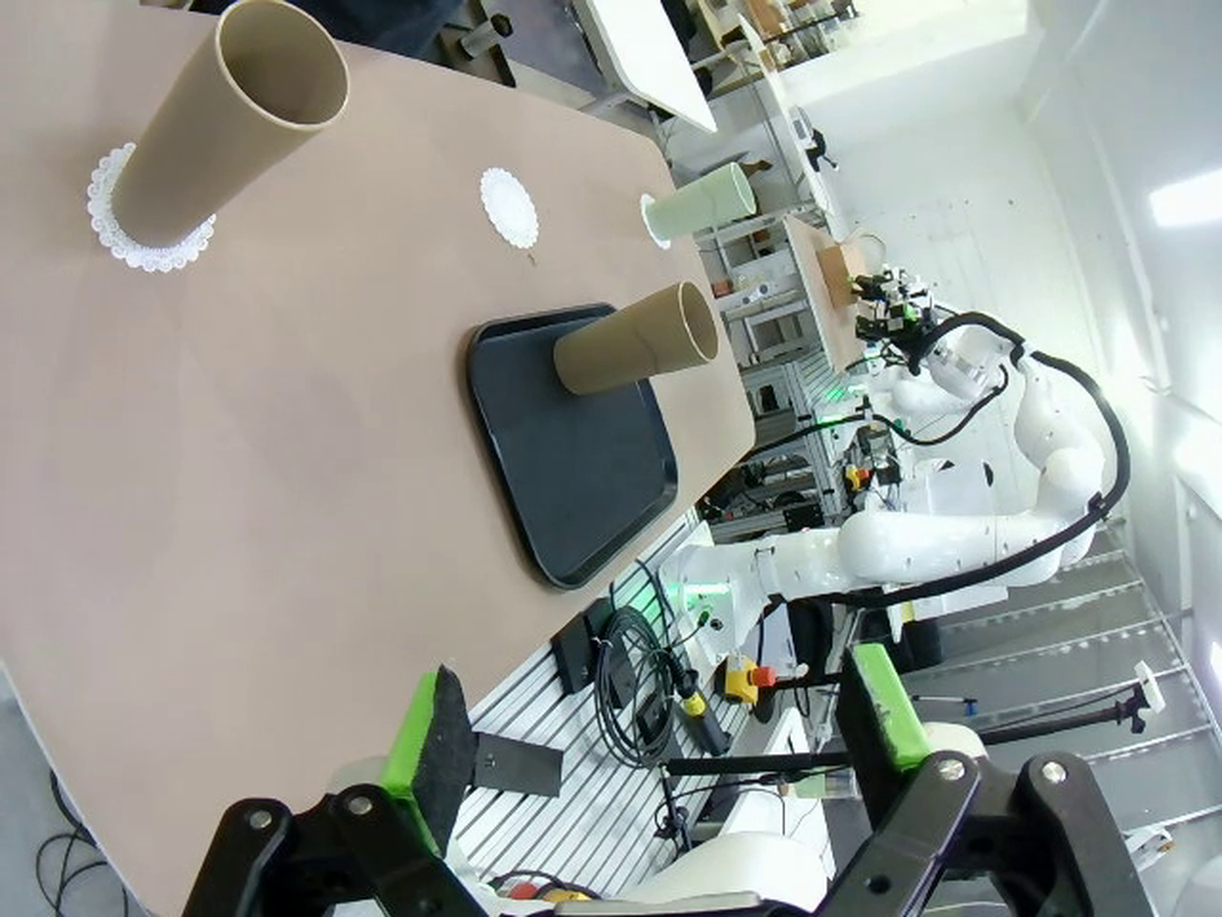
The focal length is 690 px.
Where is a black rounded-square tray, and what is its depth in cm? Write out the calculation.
Position in the image: (587, 469)
Endpoints: (533, 316), (617, 551)
Apparent span = √((617 - 533)² + (551 - 316)²) = 250 px
Physical span ≈ 26.5 cm
Distance = focal length × physical span / apparent span = 690 × 26.5 / 250 = 73.1 cm
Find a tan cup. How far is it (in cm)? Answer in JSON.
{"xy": [252, 123], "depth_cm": 26.8}
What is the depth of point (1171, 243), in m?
2.736
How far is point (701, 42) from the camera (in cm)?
363.2
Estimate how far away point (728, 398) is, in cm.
116.5
